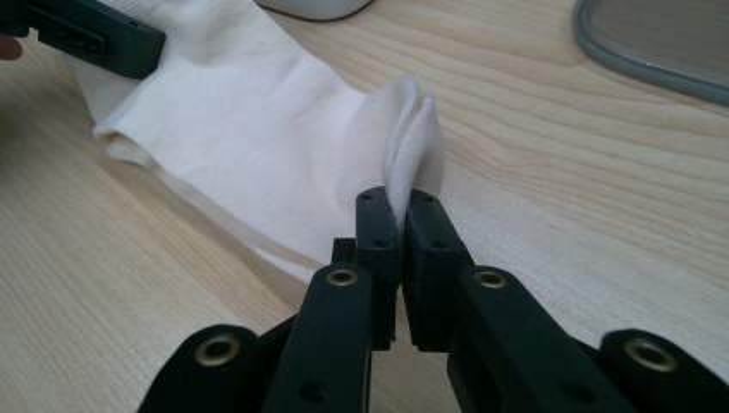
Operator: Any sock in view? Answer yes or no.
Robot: Yes.
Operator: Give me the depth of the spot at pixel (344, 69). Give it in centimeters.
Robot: 18.3 cm.
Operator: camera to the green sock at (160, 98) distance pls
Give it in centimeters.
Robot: I can't find the green sock in this picture.
